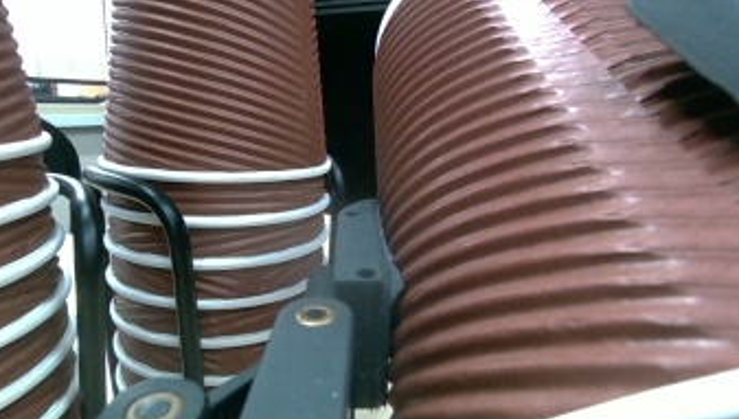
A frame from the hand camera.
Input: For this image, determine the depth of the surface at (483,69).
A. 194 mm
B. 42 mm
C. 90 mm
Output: C
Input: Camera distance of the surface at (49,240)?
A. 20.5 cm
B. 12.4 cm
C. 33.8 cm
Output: B
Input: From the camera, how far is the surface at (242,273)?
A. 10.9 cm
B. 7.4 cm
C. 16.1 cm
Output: C
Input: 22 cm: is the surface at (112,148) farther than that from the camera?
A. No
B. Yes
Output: A
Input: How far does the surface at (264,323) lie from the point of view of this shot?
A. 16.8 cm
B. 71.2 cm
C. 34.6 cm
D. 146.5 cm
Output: A
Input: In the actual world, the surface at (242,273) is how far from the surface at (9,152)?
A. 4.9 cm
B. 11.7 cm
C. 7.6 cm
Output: C
